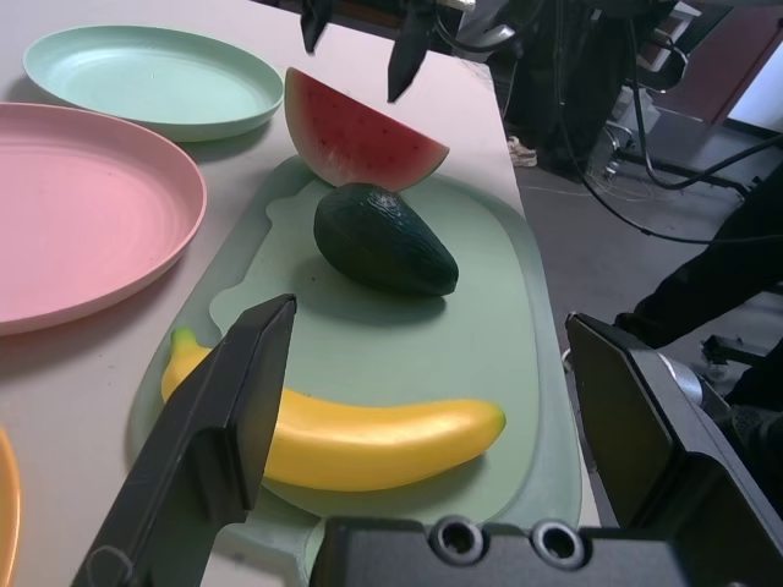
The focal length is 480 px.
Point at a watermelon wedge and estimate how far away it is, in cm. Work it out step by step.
Pixel: (349, 143)
Opposite edges: (285, 112), (419, 181)
Span in the image = sqrt((419 - 285)**2 + (181 - 112)**2) = 151 px
Real span ~ 10.4 cm
Distance from the camera = focal length * real span / span in the image = 480 * 10.4 / 151 = 33.1 cm
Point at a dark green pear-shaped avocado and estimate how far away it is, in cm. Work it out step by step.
Pixel: (373, 239)
Opposite edges: (329, 194), (430, 295)
Span in the image = sqrt((430 - 329)**2 + (295 - 194)**2) = 143 px
Real span ~ 8.2 cm
Distance from the camera = focal length * real span / span in the image = 480 * 8.2 / 143 = 27.5 cm
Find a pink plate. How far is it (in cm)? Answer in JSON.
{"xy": [104, 201], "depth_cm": 29.3}
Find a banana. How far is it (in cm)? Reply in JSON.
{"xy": [335, 446], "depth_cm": 18.2}
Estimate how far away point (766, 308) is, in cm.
174.9
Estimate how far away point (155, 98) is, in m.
0.40
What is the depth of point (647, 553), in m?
0.06
